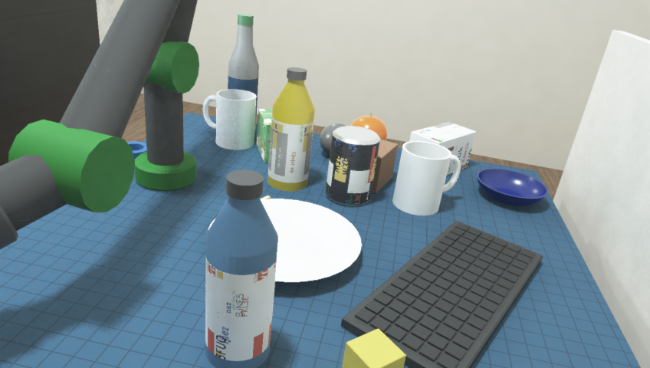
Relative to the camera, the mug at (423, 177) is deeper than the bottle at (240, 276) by 13.3 inches.
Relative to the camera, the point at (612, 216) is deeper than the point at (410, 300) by 8.1 inches.
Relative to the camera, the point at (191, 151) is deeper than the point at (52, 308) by 15.7 inches.
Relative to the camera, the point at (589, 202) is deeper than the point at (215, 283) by 17.1 inches.
